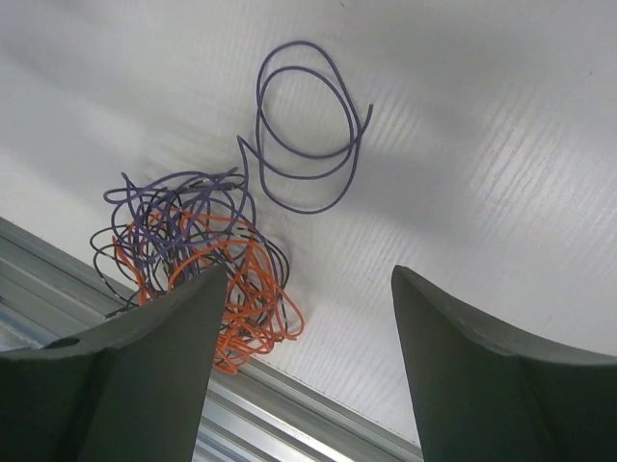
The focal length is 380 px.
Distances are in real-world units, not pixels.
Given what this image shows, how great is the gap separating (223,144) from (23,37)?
160 mm

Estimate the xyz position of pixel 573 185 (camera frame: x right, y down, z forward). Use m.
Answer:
(0.128, -0.025, 0.181)

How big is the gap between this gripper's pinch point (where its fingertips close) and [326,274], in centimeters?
8.5

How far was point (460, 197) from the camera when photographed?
7.78 inches

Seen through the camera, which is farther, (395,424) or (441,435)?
(395,424)

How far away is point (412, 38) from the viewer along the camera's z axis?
0.183m

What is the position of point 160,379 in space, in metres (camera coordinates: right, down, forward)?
(-0.035, 0.034, 0.088)

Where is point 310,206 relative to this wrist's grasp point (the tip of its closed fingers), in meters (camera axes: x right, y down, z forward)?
(0.002, -0.035, 0.074)

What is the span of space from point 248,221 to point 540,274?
16.8 centimetres

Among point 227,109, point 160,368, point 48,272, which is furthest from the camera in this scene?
point 48,272

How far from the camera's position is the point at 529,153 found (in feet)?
0.599

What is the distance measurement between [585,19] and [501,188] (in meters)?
0.078

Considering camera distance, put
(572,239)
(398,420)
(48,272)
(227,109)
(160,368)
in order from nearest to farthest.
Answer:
(160,368) → (572,239) → (227,109) → (398,420) → (48,272)

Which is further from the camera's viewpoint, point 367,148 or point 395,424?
point 395,424

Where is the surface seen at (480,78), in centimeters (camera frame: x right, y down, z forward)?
(8.2, -7.6, 18.0)

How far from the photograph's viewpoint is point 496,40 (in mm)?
174

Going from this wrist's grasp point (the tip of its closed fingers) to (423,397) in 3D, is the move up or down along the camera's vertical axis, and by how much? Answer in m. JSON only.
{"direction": "down", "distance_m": 0.031}

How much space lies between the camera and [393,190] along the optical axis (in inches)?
8.13

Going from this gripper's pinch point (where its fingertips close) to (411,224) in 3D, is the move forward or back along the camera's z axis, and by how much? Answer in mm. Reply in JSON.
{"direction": "forward", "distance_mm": 60}

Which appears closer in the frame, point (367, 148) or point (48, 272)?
point (367, 148)

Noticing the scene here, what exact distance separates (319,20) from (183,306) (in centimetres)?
16.4

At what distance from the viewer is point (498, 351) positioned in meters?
0.071

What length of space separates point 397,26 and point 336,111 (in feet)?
0.163

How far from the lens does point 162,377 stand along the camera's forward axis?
8.9cm

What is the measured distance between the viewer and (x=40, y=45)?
24.7 centimetres

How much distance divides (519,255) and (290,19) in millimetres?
174

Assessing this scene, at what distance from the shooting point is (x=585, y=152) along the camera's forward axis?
0.576ft
